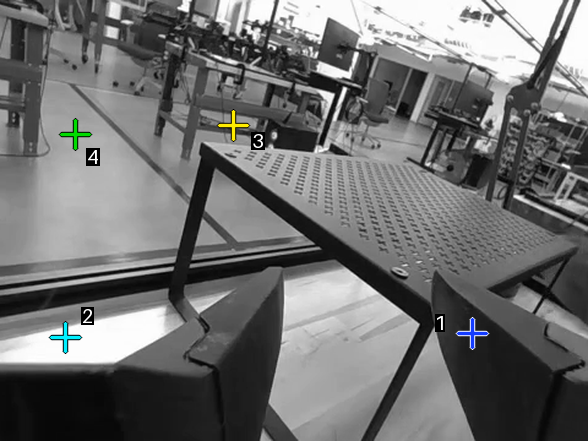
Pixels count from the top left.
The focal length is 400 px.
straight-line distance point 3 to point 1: 3.85 m.
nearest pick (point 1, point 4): Point 1.
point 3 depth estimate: 3.77 m.
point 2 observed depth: 0.30 m.
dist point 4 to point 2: 3.36 m.
